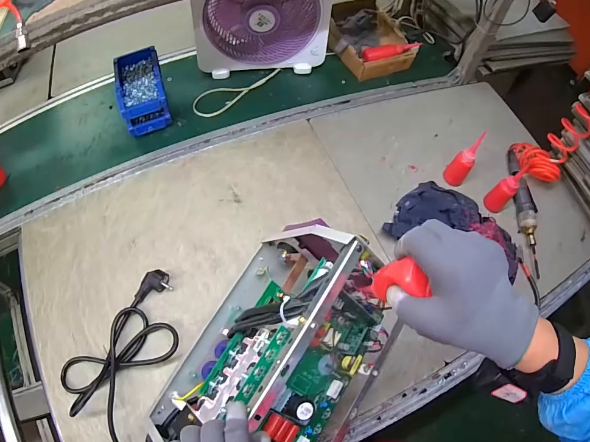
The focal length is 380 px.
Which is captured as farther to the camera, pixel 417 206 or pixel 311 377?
pixel 417 206

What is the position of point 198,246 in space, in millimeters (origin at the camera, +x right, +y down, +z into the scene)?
(-184, 47, 692)

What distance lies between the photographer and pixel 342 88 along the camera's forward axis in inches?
36.63

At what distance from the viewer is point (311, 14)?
0.781 metres

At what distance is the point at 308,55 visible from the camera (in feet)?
2.904

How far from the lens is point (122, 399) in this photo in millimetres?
541

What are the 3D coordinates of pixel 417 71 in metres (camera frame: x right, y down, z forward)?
(0.341, -0.431, 0.969)

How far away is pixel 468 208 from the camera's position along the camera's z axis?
0.727 m

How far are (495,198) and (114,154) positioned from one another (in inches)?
34.39

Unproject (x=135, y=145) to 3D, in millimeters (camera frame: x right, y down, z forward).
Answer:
(-374, -176, 805)

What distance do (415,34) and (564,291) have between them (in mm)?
829

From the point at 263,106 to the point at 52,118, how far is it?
58.5cm

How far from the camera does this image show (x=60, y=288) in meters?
0.628

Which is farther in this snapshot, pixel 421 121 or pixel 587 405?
pixel 421 121

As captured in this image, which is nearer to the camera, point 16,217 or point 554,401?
point 554,401

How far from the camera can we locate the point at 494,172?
83.8cm

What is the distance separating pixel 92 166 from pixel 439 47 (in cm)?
108.8

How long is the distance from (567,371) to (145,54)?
0.931 meters

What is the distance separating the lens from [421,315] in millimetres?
271

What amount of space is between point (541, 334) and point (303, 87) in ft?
2.655

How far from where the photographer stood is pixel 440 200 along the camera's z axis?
0.733 m

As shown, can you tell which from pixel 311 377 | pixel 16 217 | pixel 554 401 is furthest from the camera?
pixel 16 217

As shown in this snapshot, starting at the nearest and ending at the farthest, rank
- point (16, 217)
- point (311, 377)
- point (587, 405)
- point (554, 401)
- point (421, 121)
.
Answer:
1. point (587, 405)
2. point (554, 401)
3. point (311, 377)
4. point (16, 217)
5. point (421, 121)
